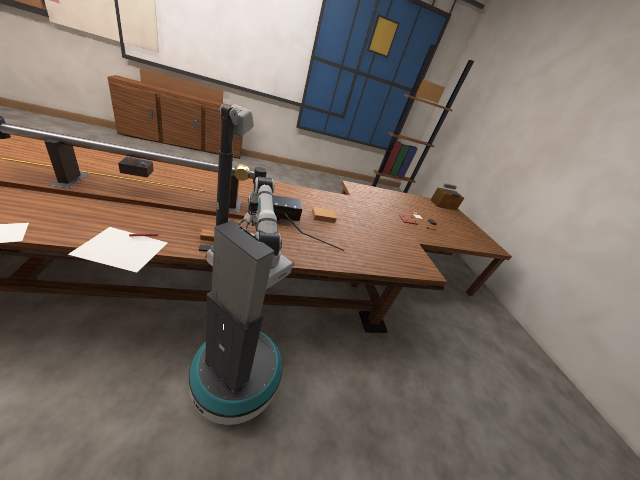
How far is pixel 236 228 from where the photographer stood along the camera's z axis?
3.614 ft

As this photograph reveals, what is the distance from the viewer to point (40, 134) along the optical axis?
167.4 centimetres

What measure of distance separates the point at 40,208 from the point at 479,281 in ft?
14.151

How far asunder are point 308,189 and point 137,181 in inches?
63.90

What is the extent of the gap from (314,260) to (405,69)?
470.8 cm

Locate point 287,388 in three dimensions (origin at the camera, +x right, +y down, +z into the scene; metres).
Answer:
(-0.244, 1.113, 1.917)

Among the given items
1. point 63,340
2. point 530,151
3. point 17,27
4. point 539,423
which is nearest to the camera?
point 63,340

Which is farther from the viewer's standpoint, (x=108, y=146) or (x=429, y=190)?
(x=429, y=190)

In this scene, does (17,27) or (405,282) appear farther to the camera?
(17,27)

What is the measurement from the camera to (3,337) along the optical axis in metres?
1.696

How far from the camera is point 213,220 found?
6.639 ft

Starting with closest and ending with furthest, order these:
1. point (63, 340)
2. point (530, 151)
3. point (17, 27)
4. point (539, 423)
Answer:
point (63, 340)
point (539, 423)
point (530, 151)
point (17, 27)

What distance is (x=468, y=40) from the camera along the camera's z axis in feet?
15.615

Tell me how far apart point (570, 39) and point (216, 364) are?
5.163 m

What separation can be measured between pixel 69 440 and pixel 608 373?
4.311 metres

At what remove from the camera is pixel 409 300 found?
3086mm

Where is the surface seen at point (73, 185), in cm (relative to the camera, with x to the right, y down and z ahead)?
(-177.8, -39.3, 184.5)

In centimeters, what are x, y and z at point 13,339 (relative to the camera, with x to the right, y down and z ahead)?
(-203.9, 66.2, 170.2)

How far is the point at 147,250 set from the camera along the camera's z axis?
5.237 feet

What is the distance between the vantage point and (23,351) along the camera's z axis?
1.664m

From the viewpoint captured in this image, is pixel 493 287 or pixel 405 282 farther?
pixel 493 287

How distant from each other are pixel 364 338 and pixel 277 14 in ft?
16.202

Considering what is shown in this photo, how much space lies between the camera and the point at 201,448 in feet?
4.986
